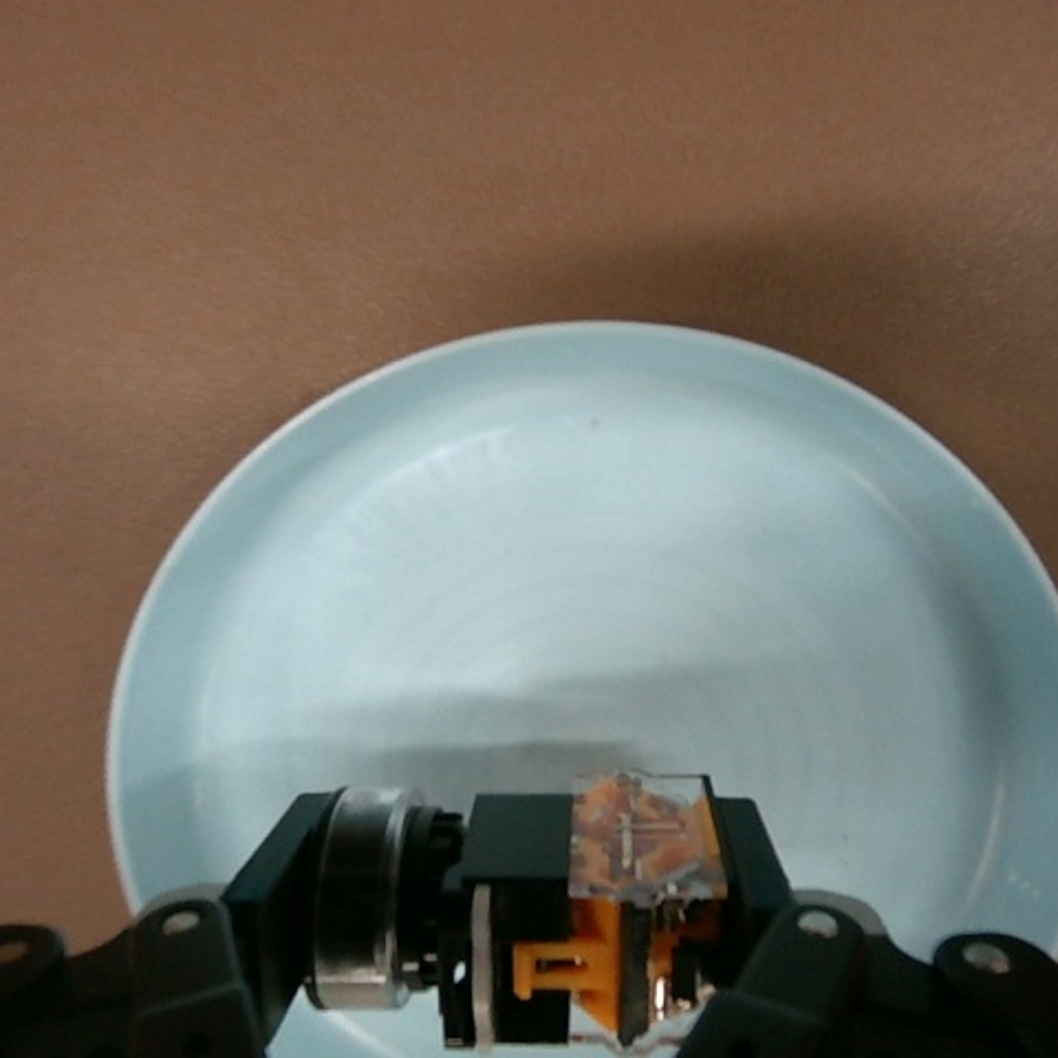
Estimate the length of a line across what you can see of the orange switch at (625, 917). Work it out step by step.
Physical size ~ 4.1 cm
Endpoints: (589, 1014), (680, 776)
Size in pixels = sqrt((680 - 589)**2 + (1014 - 776)**2) = 255 px
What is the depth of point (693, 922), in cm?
12.5
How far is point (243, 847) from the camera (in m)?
0.18
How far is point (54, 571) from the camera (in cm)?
17.3
